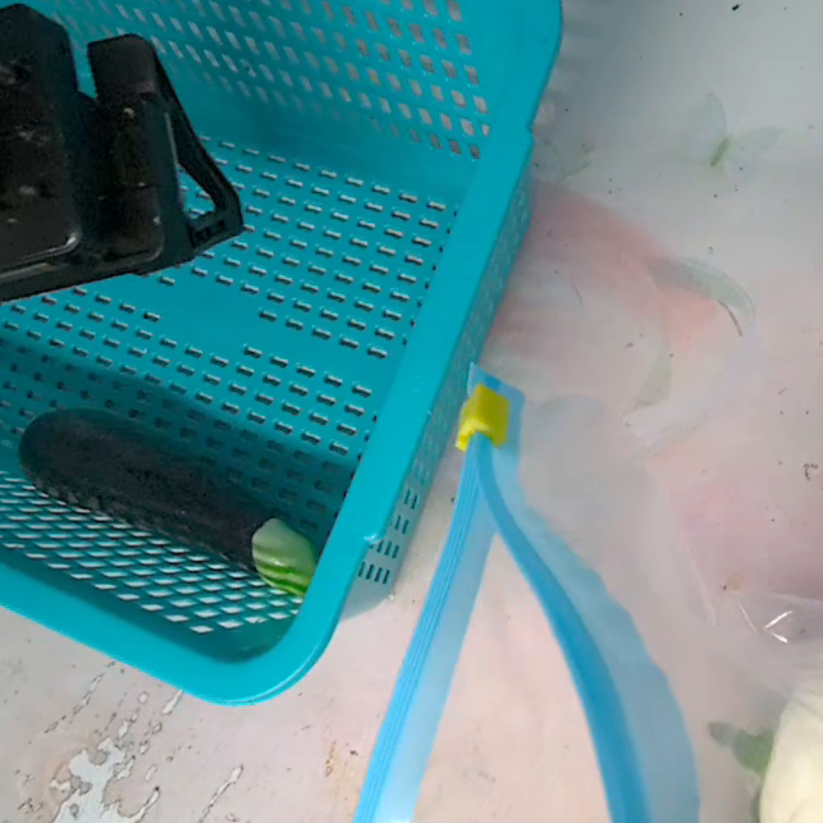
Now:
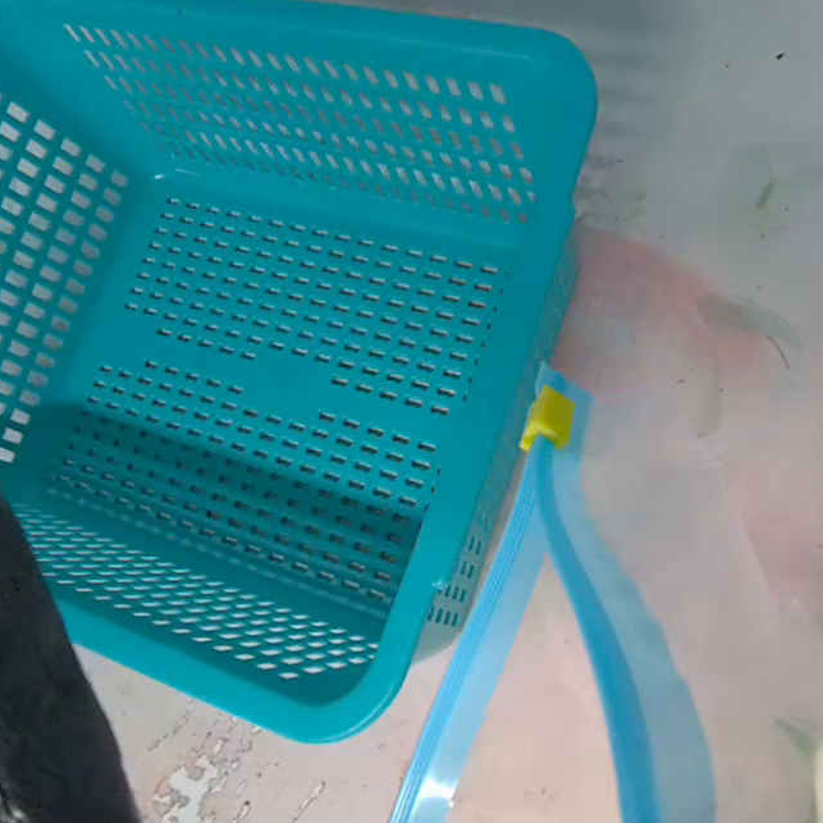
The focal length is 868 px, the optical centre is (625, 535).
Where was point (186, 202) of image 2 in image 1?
hidden
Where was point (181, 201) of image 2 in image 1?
hidden
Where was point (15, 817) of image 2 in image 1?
moved
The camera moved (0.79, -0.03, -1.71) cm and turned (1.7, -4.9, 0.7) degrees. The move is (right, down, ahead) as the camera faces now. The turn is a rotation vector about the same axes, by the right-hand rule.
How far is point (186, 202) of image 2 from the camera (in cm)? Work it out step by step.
Match in image 1: hidden, so can't triangulate
Depth ≈ 50.7 cm
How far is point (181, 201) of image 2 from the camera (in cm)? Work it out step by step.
Match in image 1: hidden, so can't triangulate
Depth ≈ 51.0 cm
